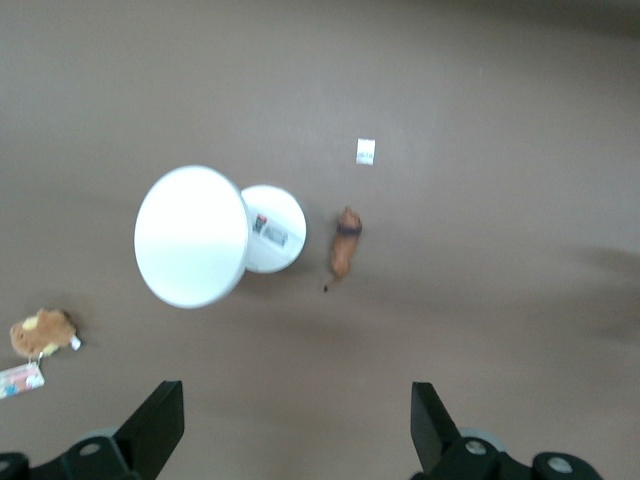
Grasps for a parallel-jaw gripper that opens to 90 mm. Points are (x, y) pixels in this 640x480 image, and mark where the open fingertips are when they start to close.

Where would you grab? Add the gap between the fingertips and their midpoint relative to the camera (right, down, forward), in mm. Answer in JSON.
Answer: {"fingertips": [[327, 237], [363, 245]], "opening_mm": 51, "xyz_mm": [31, -4, 539]}

